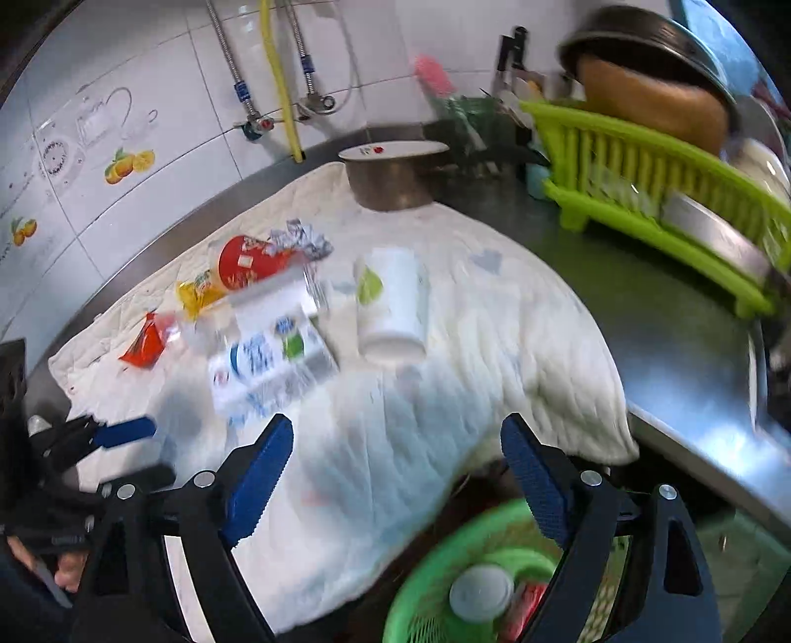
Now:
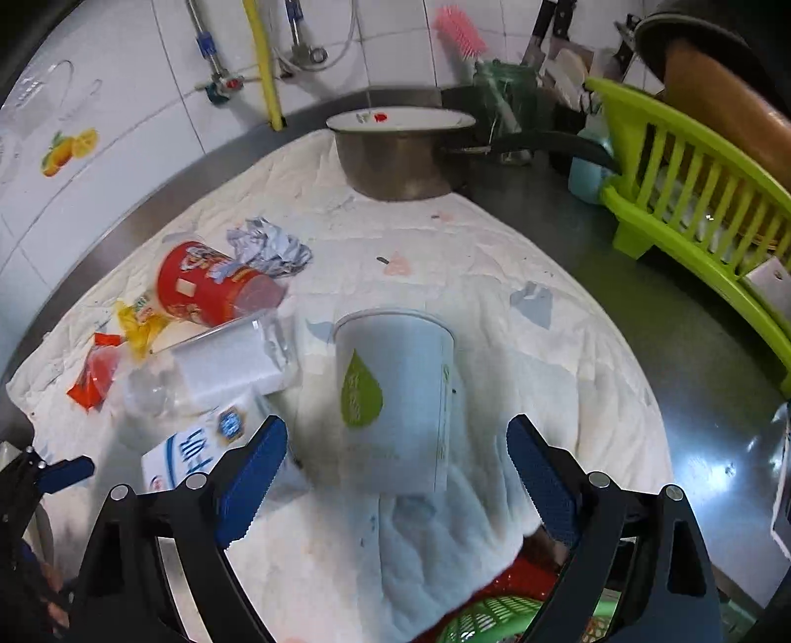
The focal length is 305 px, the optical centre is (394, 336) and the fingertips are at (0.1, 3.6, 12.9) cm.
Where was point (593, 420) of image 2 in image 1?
[532, 320]
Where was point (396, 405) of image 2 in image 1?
[390, 289]
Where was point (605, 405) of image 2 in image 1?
[541, 312]
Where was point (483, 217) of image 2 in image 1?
[456, 215]
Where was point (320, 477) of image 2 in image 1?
[343, 366]
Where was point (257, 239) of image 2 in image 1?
[296, 232]
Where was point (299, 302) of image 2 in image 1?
[326, 274]
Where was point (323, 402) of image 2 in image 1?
[345, 326]
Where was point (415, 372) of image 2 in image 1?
[401, 274]
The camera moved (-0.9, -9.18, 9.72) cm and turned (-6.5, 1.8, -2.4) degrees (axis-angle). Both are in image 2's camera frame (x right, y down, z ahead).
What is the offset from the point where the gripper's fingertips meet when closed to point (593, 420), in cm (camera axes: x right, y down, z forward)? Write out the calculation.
In image 1: (532, 320)
Lens distortion: too large to triangulate
Depth ≈ 15.7 cm
Right of the camera ≈ 12.5 cm
Down from the camera ≈ 5.3 cm
Offset = (right, down, depth) − fingertips = (12.5, 5.3, 15.7) − (0.1, 3.6, 12.9) = (12.4, 1.7, 2.8) cm
Between the fingers? no
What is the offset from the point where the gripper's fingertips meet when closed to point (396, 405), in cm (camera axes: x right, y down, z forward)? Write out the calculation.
In image 1: (390, 289)
Lens distortion: small
With the camera's turn undone = (390, 289) rotated by (6.5, -1.8, 2.4) degrees = (383, 252)
Shift in y = 252 − 405 = -153 px
Pixels from centre = 252 − 336 = -84 px
Depth = (focal length × move down − pixels from centre × move ahead) / shift = (305 × (-9.18) − (-84) × 9.72) / (-153) = (-2799.9 − (-816.48)) / (-153) = -1983.42 / (-153) = 13.0 cm
Right of the camera = (x − centre x) × depth / focal length = (396 − 394) × 13.0 / 305 = 0.1 cm
Down from the camera = (y − centre y) × depth / focal length = (405 − 336) × 13.0 / 305 = 2.9 cm
Offset = (right, down, depth) − fingertips = (0.1, 2.9, 13.0) − (0.1, 3.6, 12.9) = (0.0, -0.7, 0.1) cm
Between the fingers? yes
